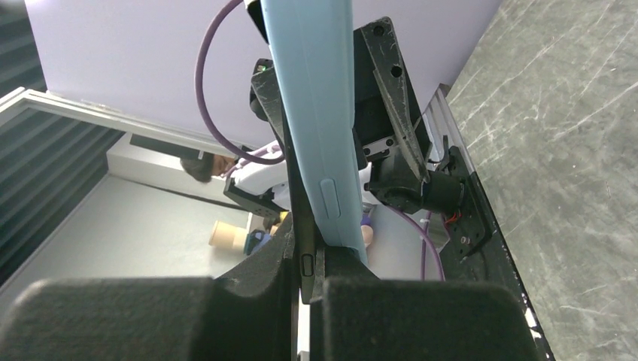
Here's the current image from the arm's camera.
Where along the depth axis is the point at (94, 169), counting from the camera, in feet?
10.3 feet
Hey, which is nearer the camera, the point at (110, 110) or the point at (32, 208)?
the point at (110, 110)
Guess how far the point at (23, 280) is from the lens. Give it in feet.
8.2 feet
I'm checking: the point at (19, 199) further than 3.4 feet from the camera? Write 1 for yes and 0 for no.
1
What is the distance between the camera and the point at (60, 71), in feet?
2.4 feet
How far is the point at (485, 128) from where the picture was taken, in feet?
1.7 feet
